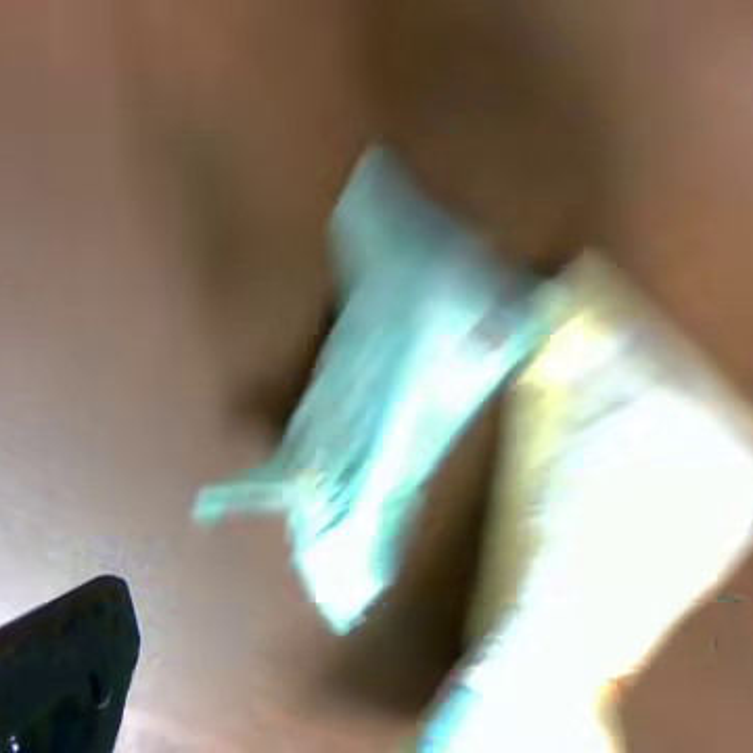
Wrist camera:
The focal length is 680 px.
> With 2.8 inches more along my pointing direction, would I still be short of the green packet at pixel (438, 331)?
yep
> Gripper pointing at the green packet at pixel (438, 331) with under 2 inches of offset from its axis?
yep
